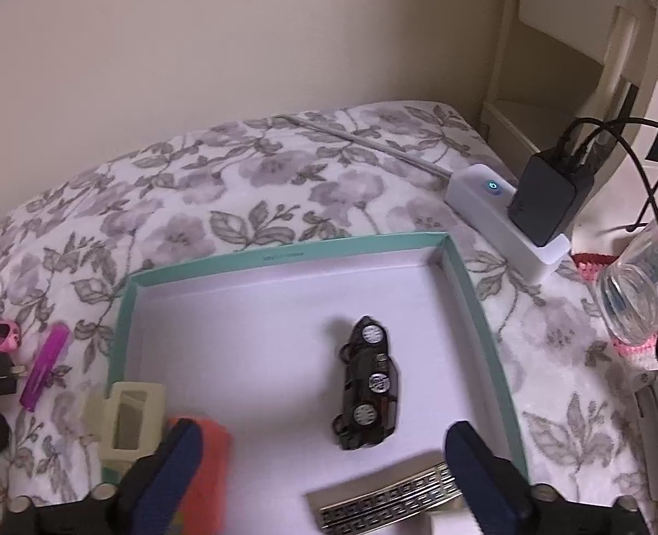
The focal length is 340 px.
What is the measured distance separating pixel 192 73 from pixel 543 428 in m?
0.497

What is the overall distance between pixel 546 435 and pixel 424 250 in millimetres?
152

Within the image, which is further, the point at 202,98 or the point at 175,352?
the point at 202,98

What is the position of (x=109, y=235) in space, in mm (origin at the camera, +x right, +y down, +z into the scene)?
(-216, -41, 283)

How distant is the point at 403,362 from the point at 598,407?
0.156 m

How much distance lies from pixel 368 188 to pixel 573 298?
0.202 metres

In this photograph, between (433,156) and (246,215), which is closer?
(246,215)

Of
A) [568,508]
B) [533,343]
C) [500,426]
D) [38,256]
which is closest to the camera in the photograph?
[568,508]

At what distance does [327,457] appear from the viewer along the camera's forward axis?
0.161 meters

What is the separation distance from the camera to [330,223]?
0.893ft

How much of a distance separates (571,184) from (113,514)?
0.867 ft

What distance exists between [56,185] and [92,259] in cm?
24.1

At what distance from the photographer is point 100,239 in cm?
28.1

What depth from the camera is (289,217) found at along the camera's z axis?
27.9 cm

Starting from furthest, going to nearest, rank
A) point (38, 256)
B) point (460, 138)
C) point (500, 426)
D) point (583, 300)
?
point (460, 138)
point (38, 256)
point (583, 300)
point (500, 426)

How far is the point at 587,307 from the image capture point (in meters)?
0.220

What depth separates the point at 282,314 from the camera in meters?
0.218

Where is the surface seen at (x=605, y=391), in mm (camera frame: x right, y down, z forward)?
(208, 79, 174)

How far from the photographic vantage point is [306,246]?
22.0 centimetres

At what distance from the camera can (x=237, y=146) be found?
14.04 inches

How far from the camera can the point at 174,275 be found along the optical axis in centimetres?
21.9

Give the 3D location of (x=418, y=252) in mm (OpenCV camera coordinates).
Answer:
(64, -12, 235)

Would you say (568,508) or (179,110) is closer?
(568,508)
